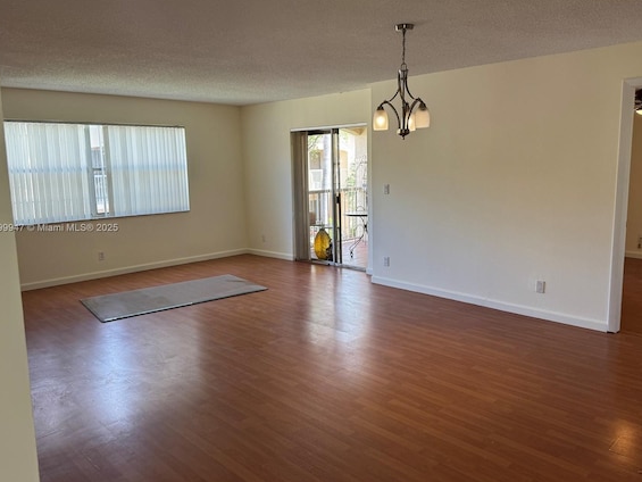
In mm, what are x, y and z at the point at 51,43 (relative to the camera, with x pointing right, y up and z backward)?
(-2029, 1489, -3591)

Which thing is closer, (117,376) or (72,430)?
(72,430)

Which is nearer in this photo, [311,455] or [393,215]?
[311,455]

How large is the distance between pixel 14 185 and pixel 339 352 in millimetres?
4526

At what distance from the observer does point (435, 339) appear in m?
4.11

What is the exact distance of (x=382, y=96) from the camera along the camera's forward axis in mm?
5532

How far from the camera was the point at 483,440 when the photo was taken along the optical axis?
2.61m

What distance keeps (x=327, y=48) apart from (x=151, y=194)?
14.1 ft

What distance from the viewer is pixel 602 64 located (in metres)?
3.88

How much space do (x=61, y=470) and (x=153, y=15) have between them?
260 cm

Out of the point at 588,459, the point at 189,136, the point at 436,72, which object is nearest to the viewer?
the point at 588,459

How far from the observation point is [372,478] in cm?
233

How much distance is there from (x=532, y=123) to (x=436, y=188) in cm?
121

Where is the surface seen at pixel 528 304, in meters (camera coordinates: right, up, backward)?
(2.06, -0.62, -4.63)

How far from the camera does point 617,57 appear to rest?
12.5 feet

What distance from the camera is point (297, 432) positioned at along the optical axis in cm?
276

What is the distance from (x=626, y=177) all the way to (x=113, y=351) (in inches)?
180

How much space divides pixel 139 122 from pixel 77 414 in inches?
189

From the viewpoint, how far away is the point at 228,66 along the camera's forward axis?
4.46 meters

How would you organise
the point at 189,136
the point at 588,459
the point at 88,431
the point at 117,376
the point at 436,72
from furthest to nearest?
1. the point at 189,136
2. the point at 436,72
3. the point at 117,376
4. the point at 88,431
5. the point at 588,459

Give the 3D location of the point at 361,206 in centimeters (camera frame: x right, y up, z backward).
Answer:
(71, 60, -817)

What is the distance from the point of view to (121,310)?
514 centimetres
